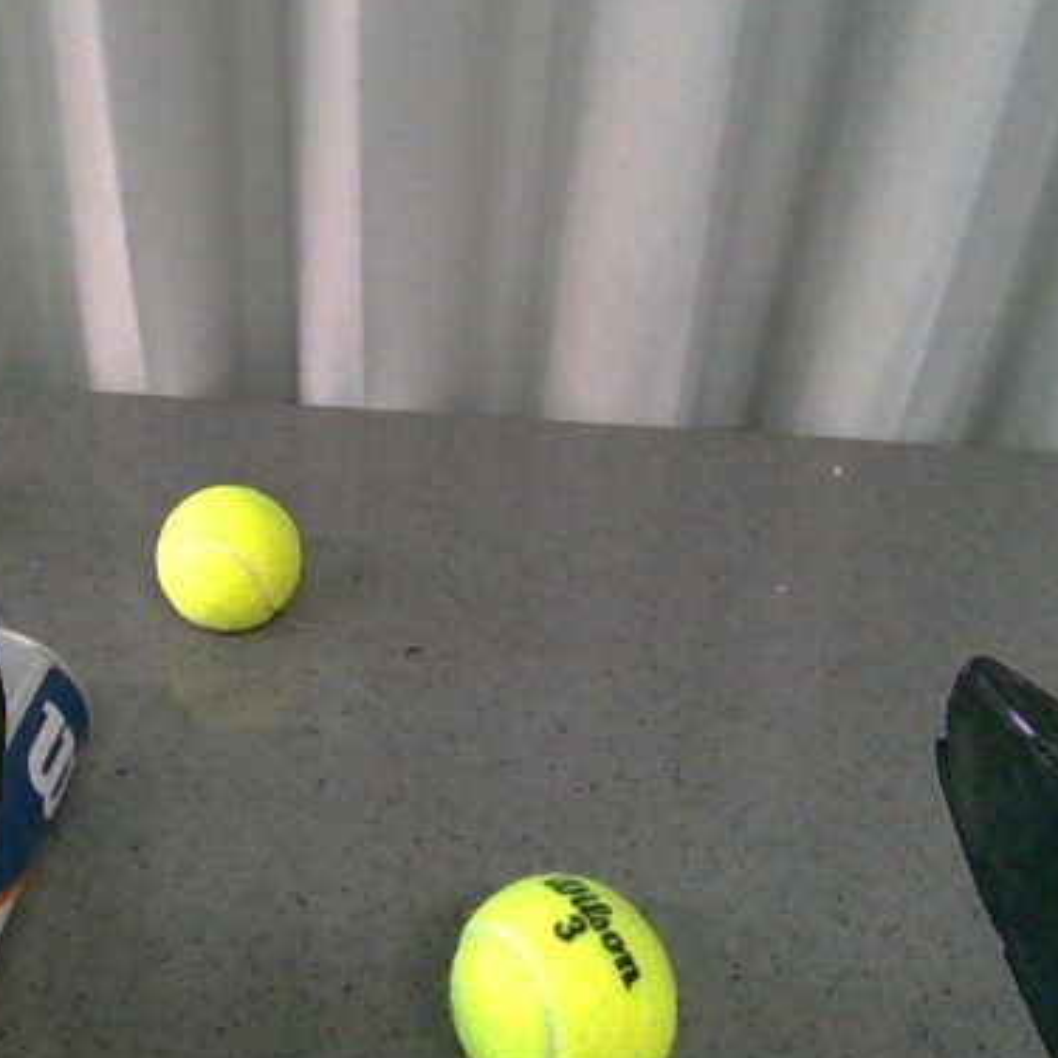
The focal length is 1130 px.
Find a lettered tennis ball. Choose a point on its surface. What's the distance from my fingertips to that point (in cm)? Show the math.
Where the fingertips would meet: at (453, 683), depth ~ 10.0 cm
Lettered tennis ball: at (562, 983), depth ~ 30.9 cm
Ahead = object depth - fingertip depth = 30.9 - 10.0 = 20.9 cm
Right of the fingertips ~ 4.7 cm
Down from the fingertips ~ 13.0 cm
Total distance = sqrt(ahead**2 + right**2 + down**2) = sqrt(20.9**2 + 4.7**2 + 13.0**2) = 25.1 cm
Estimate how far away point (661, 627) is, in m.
0.544
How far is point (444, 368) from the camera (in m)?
0.728
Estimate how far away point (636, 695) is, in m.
0.502
